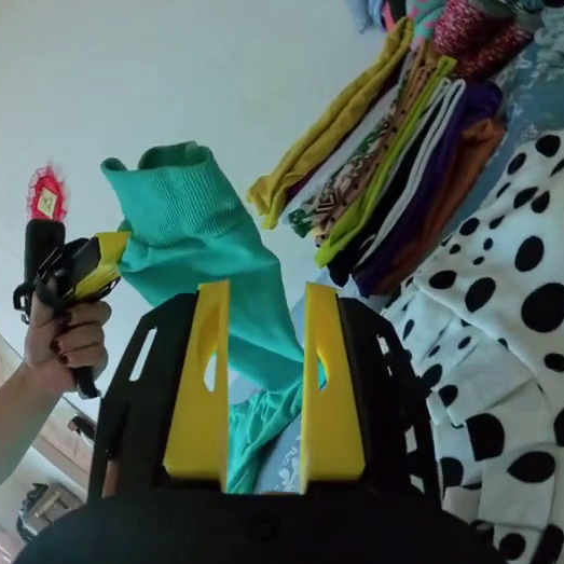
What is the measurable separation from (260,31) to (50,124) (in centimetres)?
119.5

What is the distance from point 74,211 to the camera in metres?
1.37

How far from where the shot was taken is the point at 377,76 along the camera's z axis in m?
0.60

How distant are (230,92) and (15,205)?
1.52m

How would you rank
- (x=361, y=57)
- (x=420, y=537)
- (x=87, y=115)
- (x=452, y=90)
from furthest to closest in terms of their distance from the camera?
1. (x=87, y=115)
2. (x=361, y=57)
3. (x=452, y=90)
4. (x=420, y=537)

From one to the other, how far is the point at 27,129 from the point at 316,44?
1617mm

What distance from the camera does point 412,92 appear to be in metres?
0.59

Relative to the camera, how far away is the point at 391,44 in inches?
22.59

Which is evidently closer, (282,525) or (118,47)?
(282,525)

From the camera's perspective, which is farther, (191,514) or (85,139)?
(85,139)

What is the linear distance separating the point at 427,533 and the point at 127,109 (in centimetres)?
156.9

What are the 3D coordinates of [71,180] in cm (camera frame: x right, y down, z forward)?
(-109.0, -54.3, 130.8)

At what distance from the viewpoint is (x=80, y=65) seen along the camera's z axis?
108.9cm

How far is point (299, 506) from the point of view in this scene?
0.05m

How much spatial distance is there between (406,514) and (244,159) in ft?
4.12

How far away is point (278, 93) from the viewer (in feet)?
3.47

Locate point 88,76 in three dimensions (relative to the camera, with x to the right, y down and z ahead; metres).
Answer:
(-0.930, -1.028, 1.108)

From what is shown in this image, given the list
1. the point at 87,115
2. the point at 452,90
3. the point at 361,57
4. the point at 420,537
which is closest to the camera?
the point at 420,537

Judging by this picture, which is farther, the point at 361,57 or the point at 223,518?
the point at 361,57

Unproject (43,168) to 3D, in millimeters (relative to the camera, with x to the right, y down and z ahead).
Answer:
(-1319, -650, 1311)

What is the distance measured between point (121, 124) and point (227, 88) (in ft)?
1.75

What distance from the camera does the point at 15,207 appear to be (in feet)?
4.67

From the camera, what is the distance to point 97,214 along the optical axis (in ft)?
4.42
